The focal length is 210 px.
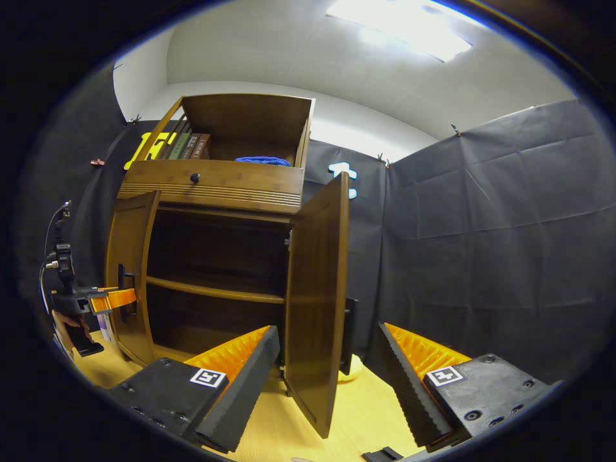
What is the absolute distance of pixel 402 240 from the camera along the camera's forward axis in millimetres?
1110

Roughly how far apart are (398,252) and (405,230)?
15.1 centimetres

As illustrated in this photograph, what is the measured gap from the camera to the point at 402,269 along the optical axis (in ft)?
3.43

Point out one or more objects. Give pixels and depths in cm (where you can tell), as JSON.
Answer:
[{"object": "small black knob", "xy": [195, 177], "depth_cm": 47.0}, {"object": "table", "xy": [356, 417]}]

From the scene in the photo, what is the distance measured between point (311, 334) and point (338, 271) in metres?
0.14

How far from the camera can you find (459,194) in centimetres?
79.0

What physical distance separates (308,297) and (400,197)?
1.15 m

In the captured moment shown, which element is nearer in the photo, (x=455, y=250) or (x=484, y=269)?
(x=484, y=269)

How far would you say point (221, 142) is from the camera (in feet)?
3.07

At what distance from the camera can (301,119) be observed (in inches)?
31.56

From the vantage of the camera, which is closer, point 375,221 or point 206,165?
point 206,165

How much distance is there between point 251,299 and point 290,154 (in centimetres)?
84.3

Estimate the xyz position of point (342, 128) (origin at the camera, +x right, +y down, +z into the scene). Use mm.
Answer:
(328, -1179, 1805)

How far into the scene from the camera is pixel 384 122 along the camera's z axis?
203.2 cm

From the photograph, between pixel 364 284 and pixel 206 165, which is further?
pixel 364 284

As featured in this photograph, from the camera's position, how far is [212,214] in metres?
0.50

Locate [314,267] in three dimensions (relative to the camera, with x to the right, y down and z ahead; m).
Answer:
(0.010, 0.063, 0.302)

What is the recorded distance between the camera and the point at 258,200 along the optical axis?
50.9 centimetres
